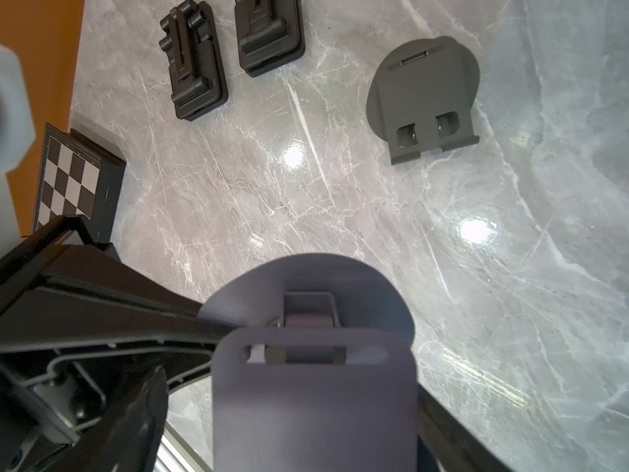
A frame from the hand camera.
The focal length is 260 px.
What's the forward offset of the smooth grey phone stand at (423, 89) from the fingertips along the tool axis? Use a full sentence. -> Depth-wise, along the approach, the smooth grey phone stand at (423, 89) lies in front of the fingers by 17.5 cm.
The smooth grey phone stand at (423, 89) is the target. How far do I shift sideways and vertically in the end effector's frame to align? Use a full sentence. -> The sideways and vertical offset from the gripper's axis to the smooth grey phone stand at (423, 89) is 11.5 cm to the right and 8.7 cm up.
